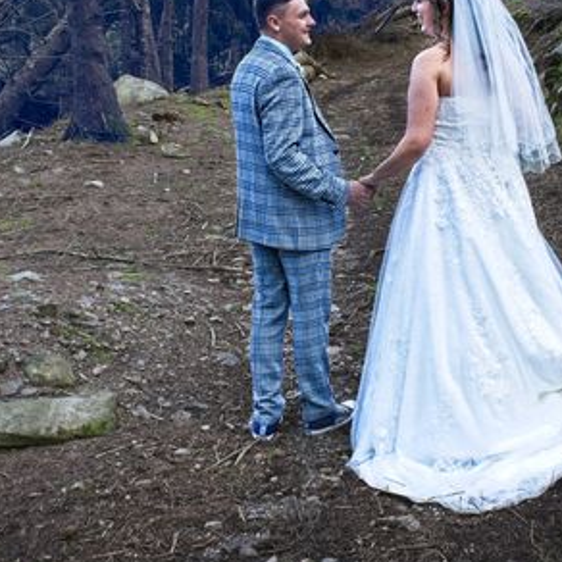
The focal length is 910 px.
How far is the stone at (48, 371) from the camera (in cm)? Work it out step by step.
Opposite edges: (21, 369), (74, 369)
Actual size ~ 28.3 cm
Apparent size = 74 - 21 = 53 px
Distance = focal length * actual size / apparent size = 910 * 28.3 / 53 = 485.9 cm
